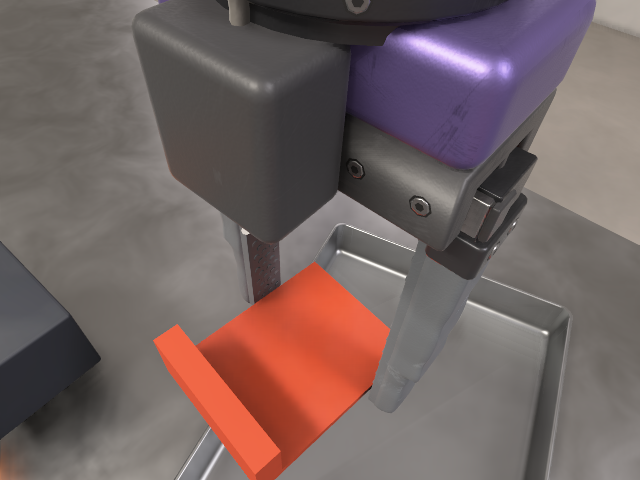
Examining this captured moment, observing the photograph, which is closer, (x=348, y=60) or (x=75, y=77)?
(x=348, y=60)

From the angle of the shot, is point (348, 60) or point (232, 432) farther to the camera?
point (232, 432)

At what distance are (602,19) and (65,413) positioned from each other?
3.195 metres

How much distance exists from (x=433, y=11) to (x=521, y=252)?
0.372 m

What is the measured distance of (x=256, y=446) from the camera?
14.7 cm

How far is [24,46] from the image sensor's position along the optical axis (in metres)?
0.580

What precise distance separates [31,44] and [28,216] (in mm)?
310

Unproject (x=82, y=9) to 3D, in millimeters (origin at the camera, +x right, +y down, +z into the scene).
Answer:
(-332, -322, 650)

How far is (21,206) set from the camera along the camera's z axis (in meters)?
0.408

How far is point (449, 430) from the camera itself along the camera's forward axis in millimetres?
297

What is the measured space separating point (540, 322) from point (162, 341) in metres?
0.280

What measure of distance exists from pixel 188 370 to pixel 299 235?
0.245 metres

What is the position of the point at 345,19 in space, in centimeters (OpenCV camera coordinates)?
(0.4, -3.1, 6.5)

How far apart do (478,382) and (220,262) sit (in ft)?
0.701

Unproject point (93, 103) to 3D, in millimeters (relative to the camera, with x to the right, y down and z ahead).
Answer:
(-248, -149, 510)

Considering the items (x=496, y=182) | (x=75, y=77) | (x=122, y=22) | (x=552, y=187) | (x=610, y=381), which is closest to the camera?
(x=496, y=182)

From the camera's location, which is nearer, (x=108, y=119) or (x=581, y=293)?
(x=581, y=293)

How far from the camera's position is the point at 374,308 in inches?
13.90

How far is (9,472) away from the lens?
0.273 metres

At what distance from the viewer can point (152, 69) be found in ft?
0.256

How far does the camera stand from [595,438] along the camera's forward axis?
301 mm

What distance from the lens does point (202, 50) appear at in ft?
0.224

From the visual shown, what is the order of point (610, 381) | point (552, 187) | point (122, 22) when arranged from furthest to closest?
point (552, 187) → point (122, 22) → point (610, 381)
